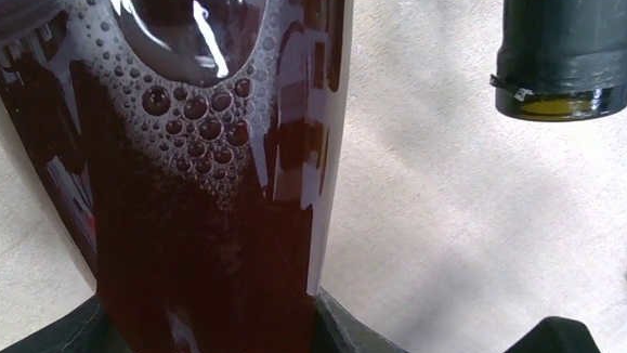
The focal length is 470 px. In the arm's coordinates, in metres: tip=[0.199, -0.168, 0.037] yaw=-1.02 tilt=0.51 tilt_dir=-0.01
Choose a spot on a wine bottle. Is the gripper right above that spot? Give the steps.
Wine bottle: pixel (212, 145)
Spot straight below the gripper: (221, 289)
Error right in the picture ≈ -0.012 m
Error up in the picture ≈ 0.060 m
Picture right, in the arm's axes = (cos(yaw), sin(yaw)) = (cos(-1.02), sin(-1.02)) = (0.523, -0.852)
Picture up, in the arm's axes = (-sin(yaw), cos(yaw)) = (0.852, 0.523)
Move = error right × picture right + error up × picture up = -0.012 × (0.523, -0.852) + 0.060 × (0.852, 0.523) = (0.045, 0.042) m
Target = tip + move = (0.199, -0.168) + (0.045, 0.042) = (0.244, -0.126) m
Length of the move = √(0.045² + 0.042²) = 0.062 m
Lined up (within 0.02 m)? 0.062 ≥ 0.02, so no
